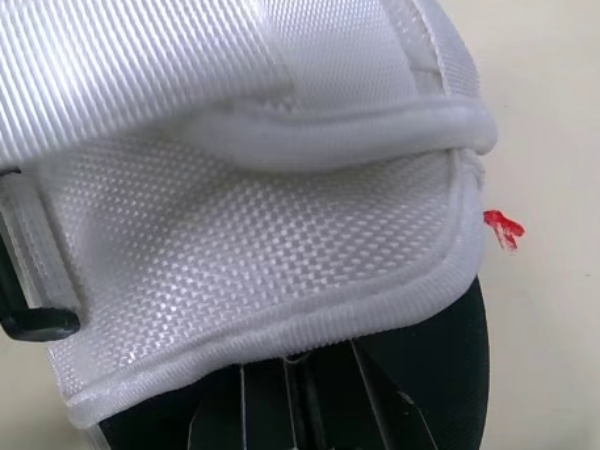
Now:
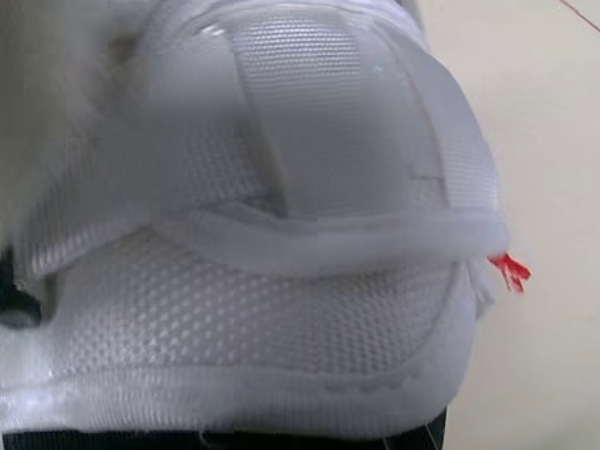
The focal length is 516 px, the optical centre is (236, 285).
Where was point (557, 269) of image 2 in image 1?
[542, 229]
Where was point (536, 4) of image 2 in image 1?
out of view
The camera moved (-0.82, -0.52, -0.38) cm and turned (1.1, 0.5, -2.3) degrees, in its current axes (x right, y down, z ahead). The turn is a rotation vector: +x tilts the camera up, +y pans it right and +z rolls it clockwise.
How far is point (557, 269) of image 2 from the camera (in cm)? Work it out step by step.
Match in image 1: (542, 229)
Lens distortion: small
Corrected for the turn = (542, 229) rotated by (-1.1, -0.5, 2.3) degrees = (537, 251)
Parallax in x = 537 - 557 = -20 px
Pixels from centre = 537 - 236 = 301 px
Depth = (focal length × move right - pixels from centre × move ahead) / parallax = (516 × (-0.82) - 301 × (-0.38)) / (-20) = (-423.12 - (-114.38)) / (-20) = -308.74 / (-20) = 15.4 cm
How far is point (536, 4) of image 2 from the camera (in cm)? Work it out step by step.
Match in image 1: out of view, so can't triangulate
Estimated depth ≈ 22.0 cm
